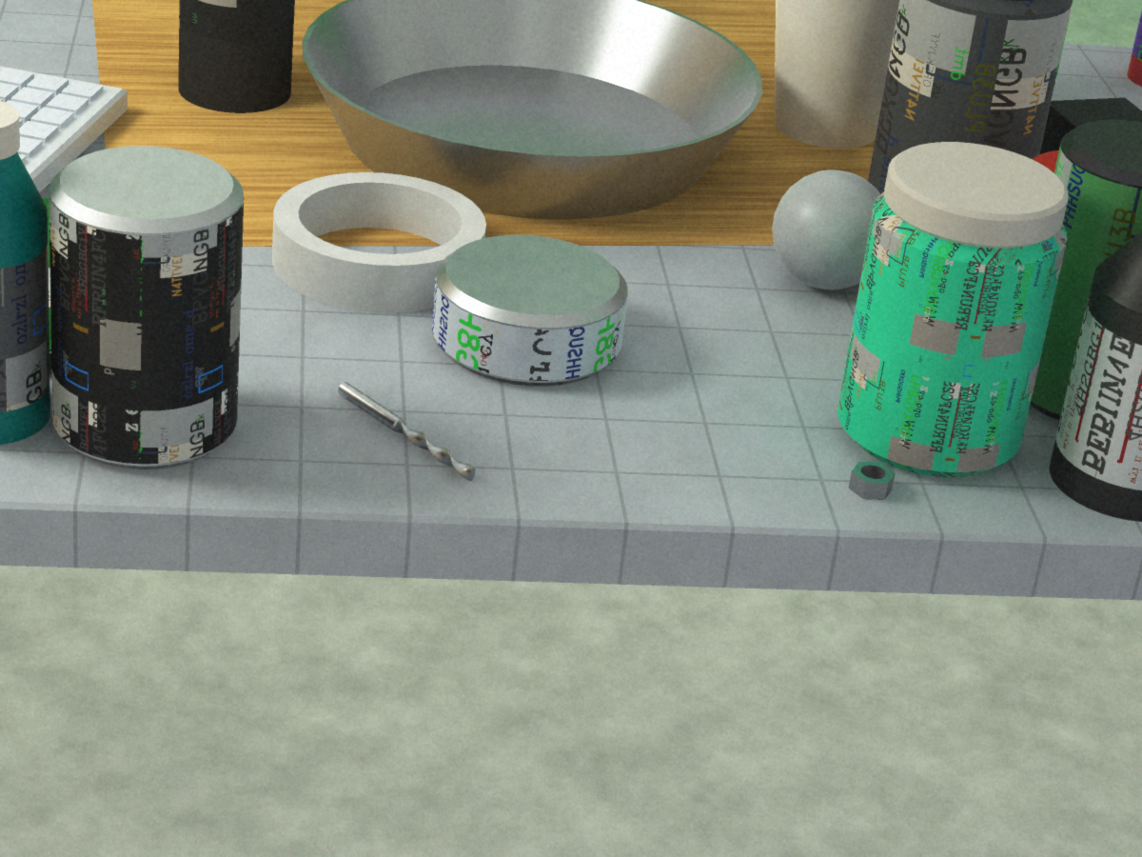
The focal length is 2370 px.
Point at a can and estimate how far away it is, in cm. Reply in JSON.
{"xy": [529, 309], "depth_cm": 101.3}
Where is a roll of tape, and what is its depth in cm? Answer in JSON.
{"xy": [369, 209], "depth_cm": 114.0}
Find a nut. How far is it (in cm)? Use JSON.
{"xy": [872, 480], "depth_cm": 97.1}
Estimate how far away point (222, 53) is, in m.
1.23
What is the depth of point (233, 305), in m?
0.93
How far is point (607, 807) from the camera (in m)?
2.17
